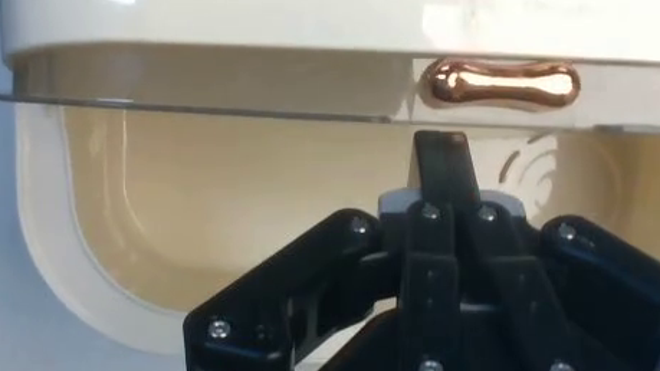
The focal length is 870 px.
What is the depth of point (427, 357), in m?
0.137
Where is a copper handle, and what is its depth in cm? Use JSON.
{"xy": [501, 82], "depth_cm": 25.5}
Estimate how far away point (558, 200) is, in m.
0.535
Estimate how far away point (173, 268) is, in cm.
52.1
